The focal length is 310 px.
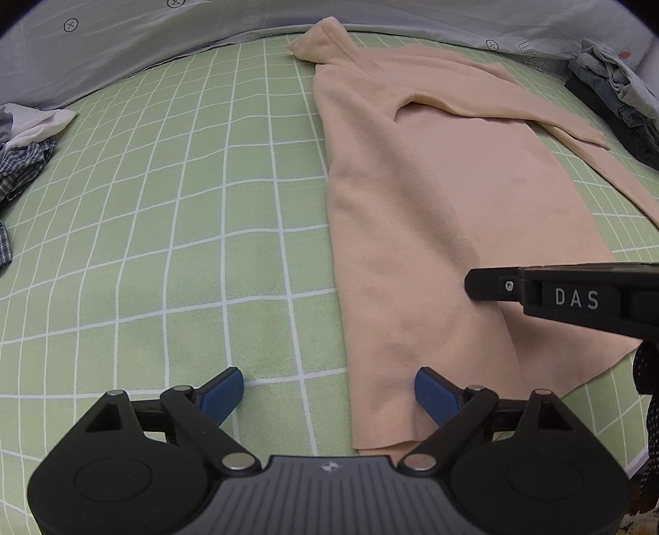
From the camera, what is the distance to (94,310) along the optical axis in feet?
0.538

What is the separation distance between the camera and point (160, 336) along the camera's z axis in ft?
0.521

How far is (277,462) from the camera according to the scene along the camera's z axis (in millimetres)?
60

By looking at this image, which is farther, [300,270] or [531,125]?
[531,125]

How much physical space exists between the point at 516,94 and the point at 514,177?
188 millimetres

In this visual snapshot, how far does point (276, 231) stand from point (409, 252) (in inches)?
3.32

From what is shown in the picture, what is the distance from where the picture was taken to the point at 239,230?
19.1 cm

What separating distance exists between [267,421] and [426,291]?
0.362 feet

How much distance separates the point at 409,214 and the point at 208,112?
0.764 feet

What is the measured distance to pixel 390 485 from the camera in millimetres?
53

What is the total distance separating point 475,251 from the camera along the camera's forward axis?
0.169 metres

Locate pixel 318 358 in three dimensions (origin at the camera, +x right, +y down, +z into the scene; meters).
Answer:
(-0.005, 0.031, 0.160)

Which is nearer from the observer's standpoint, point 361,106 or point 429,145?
point 361,106

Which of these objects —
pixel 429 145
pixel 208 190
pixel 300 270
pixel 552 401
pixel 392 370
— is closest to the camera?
pixel 552 401

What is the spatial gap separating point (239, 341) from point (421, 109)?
0.268 metres

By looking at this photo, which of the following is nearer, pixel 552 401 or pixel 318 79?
pixel 552 401

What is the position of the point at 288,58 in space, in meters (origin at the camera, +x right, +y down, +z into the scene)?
(-0.053, -0.322, 0.315)

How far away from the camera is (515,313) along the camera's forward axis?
0.168 m

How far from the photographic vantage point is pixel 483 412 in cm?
7.8

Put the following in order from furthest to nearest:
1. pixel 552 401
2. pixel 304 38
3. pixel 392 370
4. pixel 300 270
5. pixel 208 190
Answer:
pixel 304 38, pixel 208 190, pixel 300 270, pixel 392 370, pixel 552 401

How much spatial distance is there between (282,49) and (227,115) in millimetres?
203

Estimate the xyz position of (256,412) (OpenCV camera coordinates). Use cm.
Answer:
(-3.7, 5.7, 14.7)

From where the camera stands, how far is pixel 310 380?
156mm
